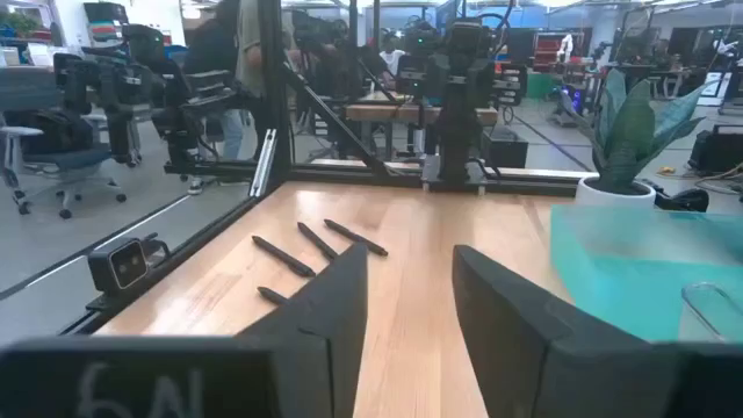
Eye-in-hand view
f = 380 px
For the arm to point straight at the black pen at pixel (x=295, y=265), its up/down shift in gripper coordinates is 6.5 in down.
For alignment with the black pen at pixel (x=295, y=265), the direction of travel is left.
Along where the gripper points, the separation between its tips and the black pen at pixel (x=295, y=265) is 12.0 in.
